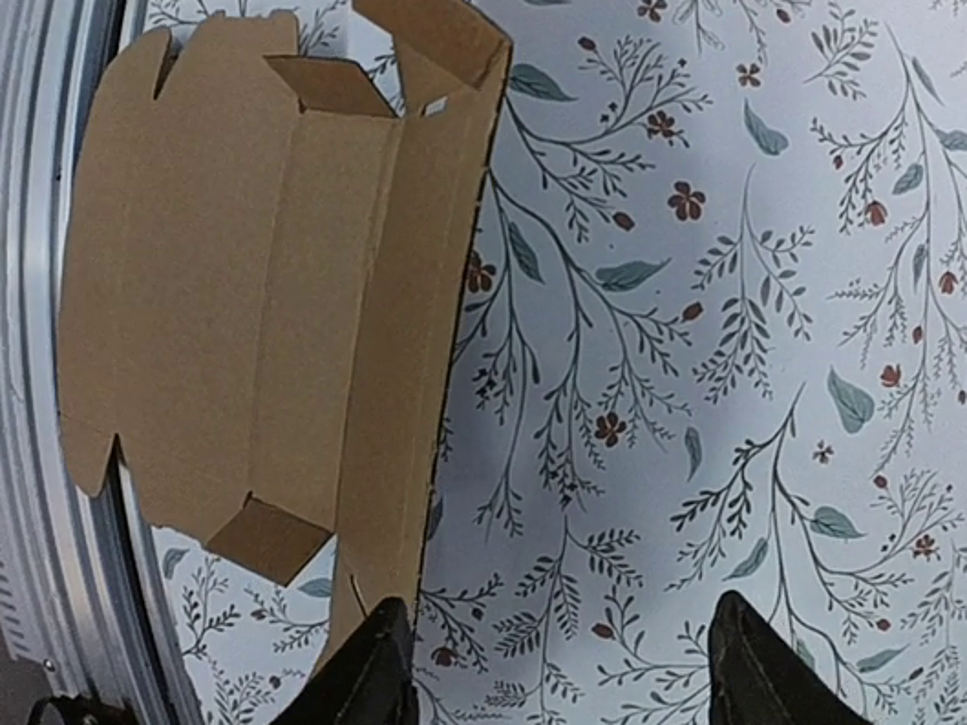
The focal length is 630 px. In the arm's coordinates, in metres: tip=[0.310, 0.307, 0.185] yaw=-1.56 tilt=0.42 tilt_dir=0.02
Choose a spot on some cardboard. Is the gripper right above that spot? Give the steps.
Cardboard: at (271, 231)
Going straight down, the gripper lands at: (560, 421)
Offset right in the image ≈ -0.121 m
Offset up in the image ≈ 0.085 m
Image right, in the arm's axes = (cos(yaw), sin(yaw)) = (cos(-1.56), sin(-1.56)) = (0.011, -1.000)
Image up, in the arm's axes = (-sin(yaw), cos(yaw)) = (1.000, 0.011)
Move = offset right × image right + offset up × image up = -0.121 × (0.011, -1.000) + 0.085 × (1.000, 0.011) = (0.084, 0.122) m
Goal = tip + move = (0.310, 0.307) + (0.084, 0.122) = (0.394, 0.429) m
Length of the move = √(0.084² + 0.122²) = 0.148 m
Lined up (within 0.02 m)? 0.148 ≥ 0.02, so no
